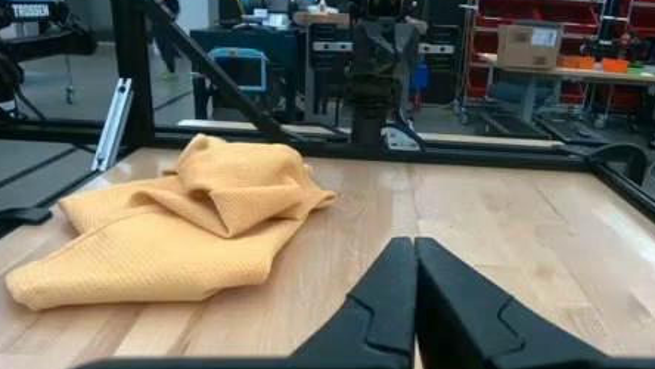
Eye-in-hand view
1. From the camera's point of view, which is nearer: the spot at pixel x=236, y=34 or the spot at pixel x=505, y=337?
the spot at pixel x=505, y=337
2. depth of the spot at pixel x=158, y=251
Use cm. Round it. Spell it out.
forty-two centimetres
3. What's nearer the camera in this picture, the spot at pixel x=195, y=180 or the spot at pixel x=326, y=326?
the spot at pixel x=326, y=326
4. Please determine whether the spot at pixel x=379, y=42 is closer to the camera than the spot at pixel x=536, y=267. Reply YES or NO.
NO
